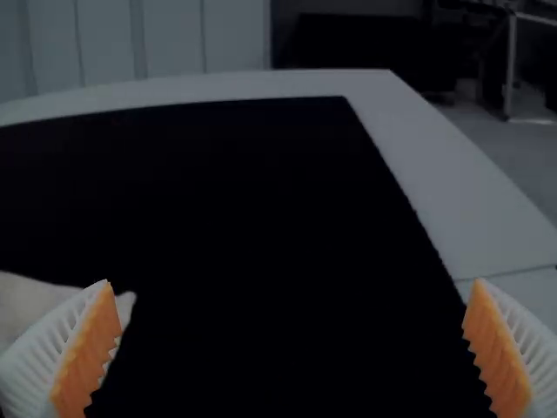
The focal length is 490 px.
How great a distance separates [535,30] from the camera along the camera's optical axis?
3.101m

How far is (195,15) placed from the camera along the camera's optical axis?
3090mm

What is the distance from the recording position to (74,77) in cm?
324.3

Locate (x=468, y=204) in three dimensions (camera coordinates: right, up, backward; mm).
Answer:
(219, 16, -539)

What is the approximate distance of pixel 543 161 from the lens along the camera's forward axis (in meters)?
2.519

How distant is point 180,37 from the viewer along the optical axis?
3.174m

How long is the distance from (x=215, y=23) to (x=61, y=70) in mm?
1266

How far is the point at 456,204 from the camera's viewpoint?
1.760ft

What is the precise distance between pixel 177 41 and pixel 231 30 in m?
0.405

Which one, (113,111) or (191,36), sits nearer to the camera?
(113,111)

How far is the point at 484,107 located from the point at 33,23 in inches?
141.14

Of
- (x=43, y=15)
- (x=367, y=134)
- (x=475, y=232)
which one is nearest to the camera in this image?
(x=475, y=232)

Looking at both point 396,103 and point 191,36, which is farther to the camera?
point 191,36

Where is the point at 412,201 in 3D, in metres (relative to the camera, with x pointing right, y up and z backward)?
(0.148, 0.019, -0.541)

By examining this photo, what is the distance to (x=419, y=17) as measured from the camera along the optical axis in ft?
11.744

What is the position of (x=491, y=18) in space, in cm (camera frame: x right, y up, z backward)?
(176.9, 170.8, -342.1)

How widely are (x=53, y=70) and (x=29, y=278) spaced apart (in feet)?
11.162

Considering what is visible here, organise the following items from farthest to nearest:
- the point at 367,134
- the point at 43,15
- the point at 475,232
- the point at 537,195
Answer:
the point at 43,15 > the point at 537,195 > the point at 367,134 > the point at 475,232

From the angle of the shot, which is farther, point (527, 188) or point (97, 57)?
point (97, 57)

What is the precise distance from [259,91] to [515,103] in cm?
328.4

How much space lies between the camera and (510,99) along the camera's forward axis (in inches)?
122.50

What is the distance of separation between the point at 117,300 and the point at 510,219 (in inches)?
17.01

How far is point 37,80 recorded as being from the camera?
126.07 inches
